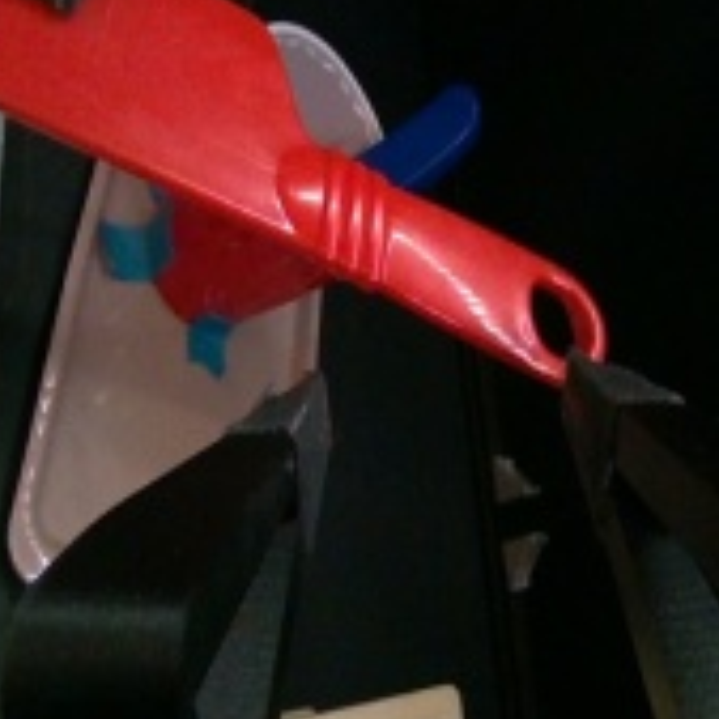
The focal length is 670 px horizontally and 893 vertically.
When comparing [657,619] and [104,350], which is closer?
[657,619]

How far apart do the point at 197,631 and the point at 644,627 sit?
0.074 m

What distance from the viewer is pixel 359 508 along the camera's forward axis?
428mm

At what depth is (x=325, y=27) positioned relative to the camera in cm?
52.4

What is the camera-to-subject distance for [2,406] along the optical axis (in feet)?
0.982

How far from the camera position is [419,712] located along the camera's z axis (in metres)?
0.281

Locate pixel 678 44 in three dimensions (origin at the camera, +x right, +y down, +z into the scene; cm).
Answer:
(23.4, -17.3, 46.3)

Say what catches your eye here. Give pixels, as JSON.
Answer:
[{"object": "red knife", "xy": [189, 91]}]

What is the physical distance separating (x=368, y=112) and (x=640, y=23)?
266 millimetres

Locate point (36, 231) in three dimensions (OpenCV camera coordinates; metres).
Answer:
(-0.154, -0.046, 0.329)

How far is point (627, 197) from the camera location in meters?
0.481

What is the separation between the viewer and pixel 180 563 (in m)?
0.083

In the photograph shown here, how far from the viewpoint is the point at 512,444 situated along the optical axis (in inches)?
20.90

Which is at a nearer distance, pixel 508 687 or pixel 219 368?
pixel 219 368

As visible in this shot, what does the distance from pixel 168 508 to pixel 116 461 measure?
0.249m

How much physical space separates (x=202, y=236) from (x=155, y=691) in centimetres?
28.1

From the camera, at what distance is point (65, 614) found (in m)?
0.077
